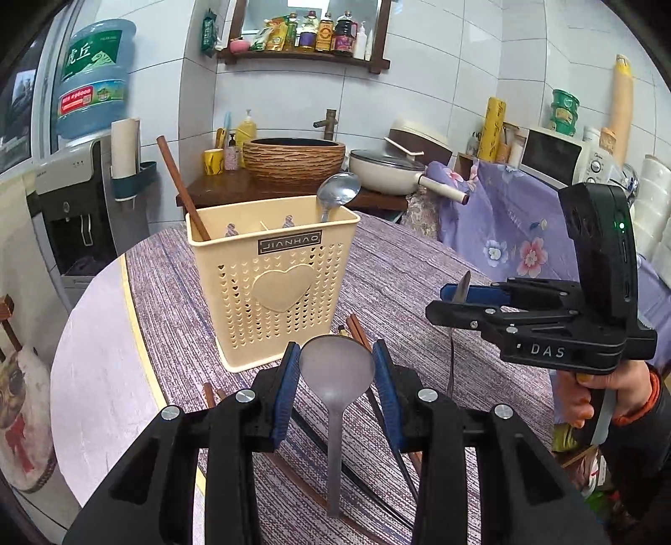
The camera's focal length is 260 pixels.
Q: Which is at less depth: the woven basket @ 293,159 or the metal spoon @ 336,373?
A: the metal spoon
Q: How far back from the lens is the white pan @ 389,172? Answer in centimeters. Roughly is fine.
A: about 76 cm
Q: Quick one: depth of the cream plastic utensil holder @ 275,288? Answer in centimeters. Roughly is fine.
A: about 21 cm
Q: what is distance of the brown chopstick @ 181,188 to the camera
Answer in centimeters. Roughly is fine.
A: about 17 cm
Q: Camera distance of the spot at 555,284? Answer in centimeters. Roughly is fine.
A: about 16 cm
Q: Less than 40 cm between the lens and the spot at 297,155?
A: no
